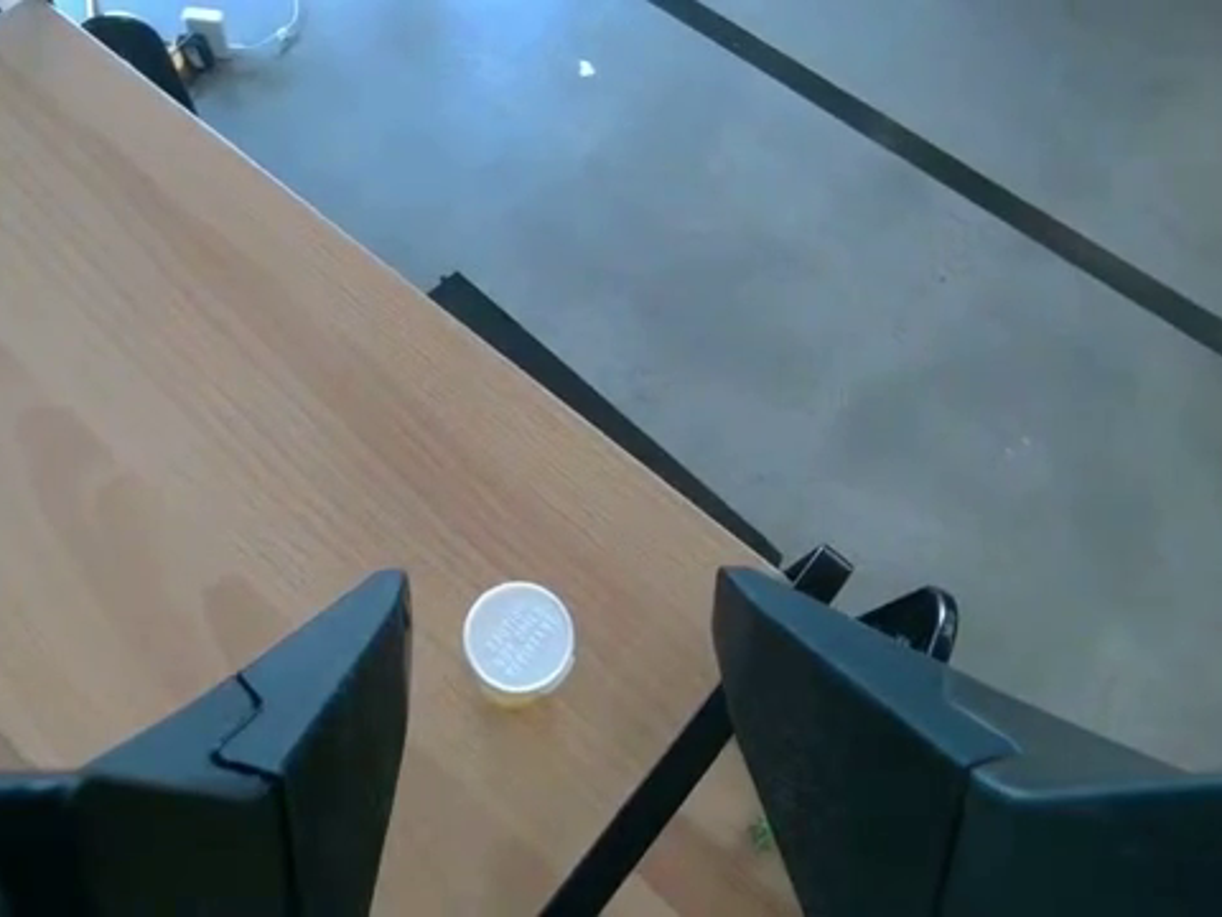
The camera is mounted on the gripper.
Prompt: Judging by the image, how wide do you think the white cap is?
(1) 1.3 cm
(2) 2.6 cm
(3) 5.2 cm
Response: (2)

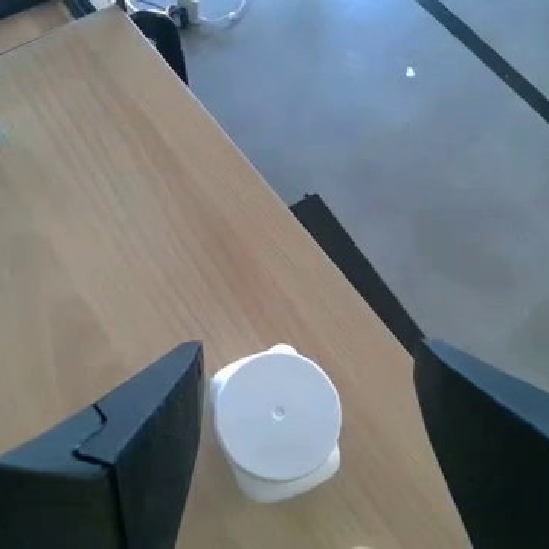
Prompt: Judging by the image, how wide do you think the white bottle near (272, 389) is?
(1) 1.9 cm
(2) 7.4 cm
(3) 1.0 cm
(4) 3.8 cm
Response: (4)

